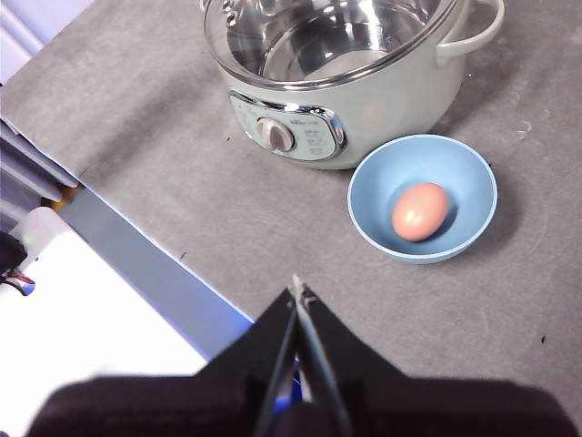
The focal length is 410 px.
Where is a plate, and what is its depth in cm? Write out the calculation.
Pixel: (473, 173)
Endpoints: (358, 165), (486, 229)
Size in the image = √((486 - 358)² + (229 - 165)²) = 143 px
Physical size ≈ 12.2 cm
Depth = focal length · physical size / size in the image = 410 · 12.2 / 143 = 35.0 cm
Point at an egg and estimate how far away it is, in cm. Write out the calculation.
Pixel: (421, 211)
Endpoints: (397, 235), (443, 189)
Size in the image = √((443 - 397)² + (235 - 189)²) = 65 px
Physical size ≈ 5.7 cm
Depth = focal length · physical size / size in the image = 410 · 5.7 / 65 = 36.0 cm
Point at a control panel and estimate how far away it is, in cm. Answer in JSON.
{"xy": [291, 135], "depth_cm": 37.8}
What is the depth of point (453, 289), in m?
0.358
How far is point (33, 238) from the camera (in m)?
0.537
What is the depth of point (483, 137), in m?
0.419
